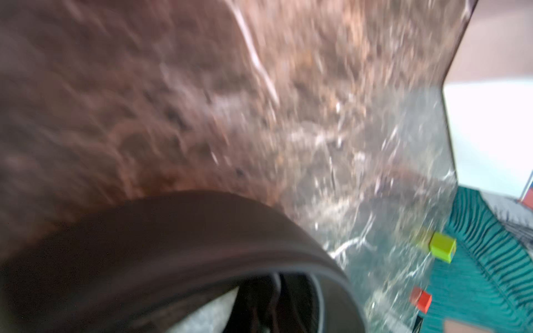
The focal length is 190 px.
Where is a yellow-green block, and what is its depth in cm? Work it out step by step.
Pixel: (443, 244)
Opposite edges: (437, 257), (447, 235)
Apparent span = sqrt((447 - 437)^2 + (257 - 235)^2) = 24 px
True span ≈ 4.2 cm
Depth = focal length * true span / apparent span = 190 * 4.2 / 24 = 33.2 cm
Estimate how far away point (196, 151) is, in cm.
6.8
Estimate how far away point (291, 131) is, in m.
0.092
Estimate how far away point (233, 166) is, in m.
0.077
